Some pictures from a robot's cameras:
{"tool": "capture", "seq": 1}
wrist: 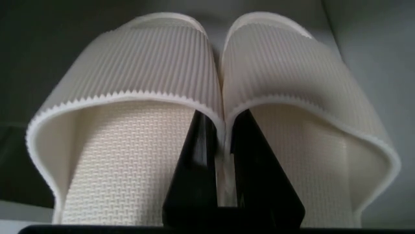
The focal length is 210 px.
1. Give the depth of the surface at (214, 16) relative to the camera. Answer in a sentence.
The camera is 25 cm from the surface at (214, 16).
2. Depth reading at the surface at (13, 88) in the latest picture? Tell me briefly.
About 20 cm.
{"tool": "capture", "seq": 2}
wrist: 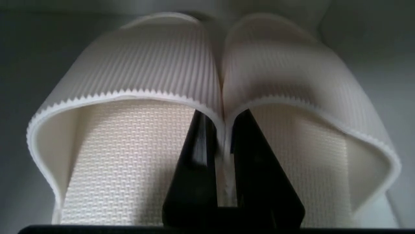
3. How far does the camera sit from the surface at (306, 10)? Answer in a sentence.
The depth is 20 cm.
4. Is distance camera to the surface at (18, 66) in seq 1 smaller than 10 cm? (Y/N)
N.
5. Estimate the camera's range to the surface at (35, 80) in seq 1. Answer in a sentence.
I'd estimate 21 cm.
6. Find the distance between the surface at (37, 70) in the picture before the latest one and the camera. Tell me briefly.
Estimated at 21 cm.
